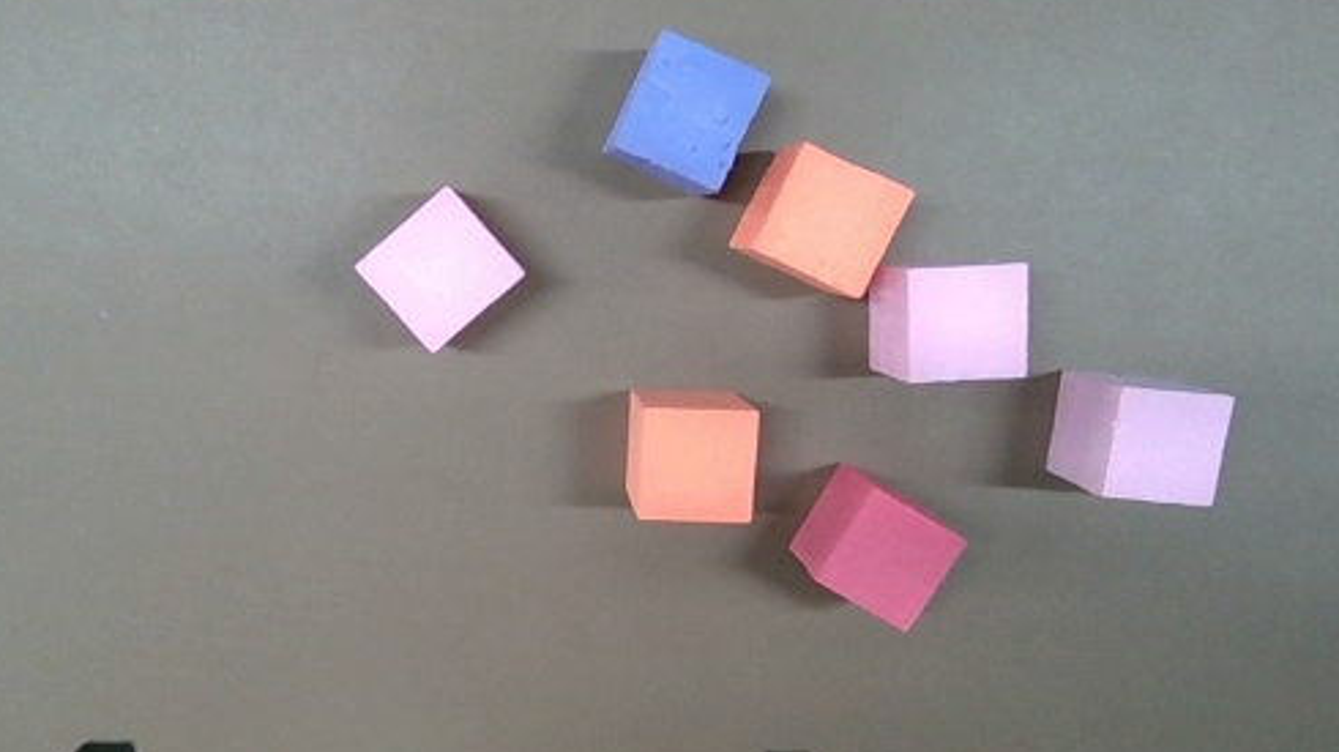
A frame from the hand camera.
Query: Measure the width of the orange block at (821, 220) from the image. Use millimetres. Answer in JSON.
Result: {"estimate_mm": 72}
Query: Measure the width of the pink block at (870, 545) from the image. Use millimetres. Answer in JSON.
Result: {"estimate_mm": 76}
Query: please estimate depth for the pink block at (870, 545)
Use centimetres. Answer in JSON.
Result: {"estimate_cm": 56.4}
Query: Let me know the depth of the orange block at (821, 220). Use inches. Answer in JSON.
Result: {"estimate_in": 21.1}
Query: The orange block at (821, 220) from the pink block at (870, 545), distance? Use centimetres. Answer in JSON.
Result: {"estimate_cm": 17.4}
